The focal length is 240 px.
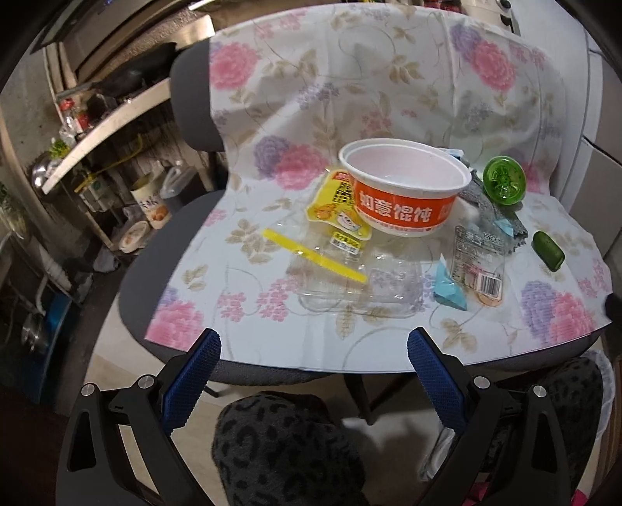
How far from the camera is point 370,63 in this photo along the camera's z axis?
10.98 inches

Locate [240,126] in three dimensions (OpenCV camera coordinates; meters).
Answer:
(-0.137, -0.263, 0.384)

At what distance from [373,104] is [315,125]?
10.8 cm

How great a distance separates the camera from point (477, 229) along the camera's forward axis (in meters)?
0.242

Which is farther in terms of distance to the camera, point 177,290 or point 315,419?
point 177,290

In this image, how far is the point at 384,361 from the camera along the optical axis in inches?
7.74

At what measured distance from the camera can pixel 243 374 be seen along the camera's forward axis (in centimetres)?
21.1

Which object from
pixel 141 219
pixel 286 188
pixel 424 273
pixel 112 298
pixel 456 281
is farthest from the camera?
pixel 141 219

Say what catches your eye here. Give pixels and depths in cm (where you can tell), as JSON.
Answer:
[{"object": "light blue packet", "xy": [447, 288], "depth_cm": 20.9}, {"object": "yellow snack wrapper", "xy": [334, 202], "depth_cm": 27.8}, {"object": "clear plastic tray", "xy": [348, 283]}, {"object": "grey cloth", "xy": [490, 211], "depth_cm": 24.6}, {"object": "clear labelled wrapper", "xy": [477, 260]}, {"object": "floral cloth", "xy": [349, 97], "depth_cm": 32.3}]

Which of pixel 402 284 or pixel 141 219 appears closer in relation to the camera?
pixel 402 284

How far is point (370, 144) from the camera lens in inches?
10.66

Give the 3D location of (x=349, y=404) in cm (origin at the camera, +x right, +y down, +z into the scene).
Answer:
(9.7, 37.7, 56.6)

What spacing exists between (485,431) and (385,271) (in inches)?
8.40

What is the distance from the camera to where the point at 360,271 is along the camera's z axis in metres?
0.238

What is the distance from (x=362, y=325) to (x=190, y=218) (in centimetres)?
36.5

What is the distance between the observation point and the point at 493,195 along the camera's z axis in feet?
0.804

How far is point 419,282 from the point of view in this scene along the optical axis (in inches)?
9.14

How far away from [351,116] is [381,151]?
13.1 centimetres
